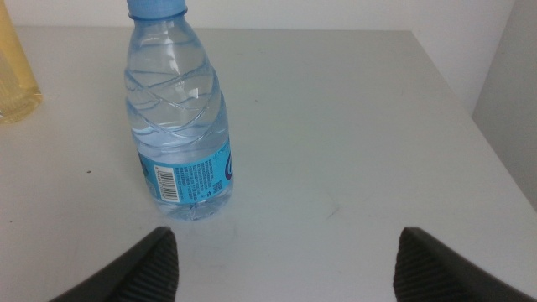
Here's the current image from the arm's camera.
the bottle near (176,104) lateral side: Left
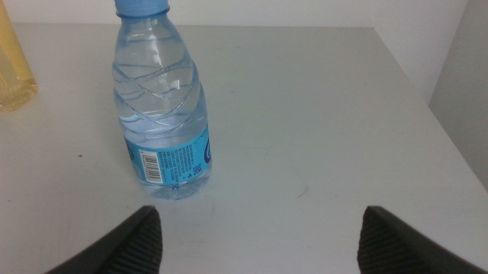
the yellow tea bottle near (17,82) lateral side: Left
